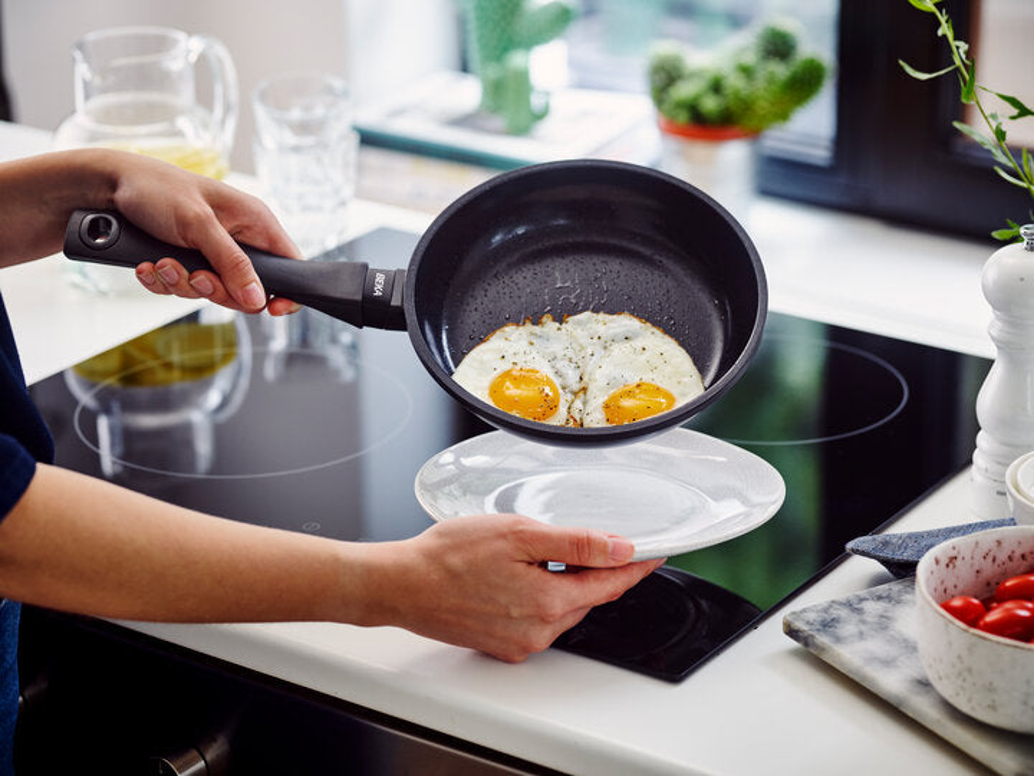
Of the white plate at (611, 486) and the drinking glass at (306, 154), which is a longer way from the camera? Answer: The drinking glass.
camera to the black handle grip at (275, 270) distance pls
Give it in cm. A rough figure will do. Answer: 113 cm.
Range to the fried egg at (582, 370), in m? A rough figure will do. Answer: 1.15 m.
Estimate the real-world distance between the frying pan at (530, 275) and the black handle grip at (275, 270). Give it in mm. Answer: 145 mm.
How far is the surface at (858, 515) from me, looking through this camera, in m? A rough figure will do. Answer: 1.13 m.
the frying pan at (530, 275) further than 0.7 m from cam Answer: Yes.
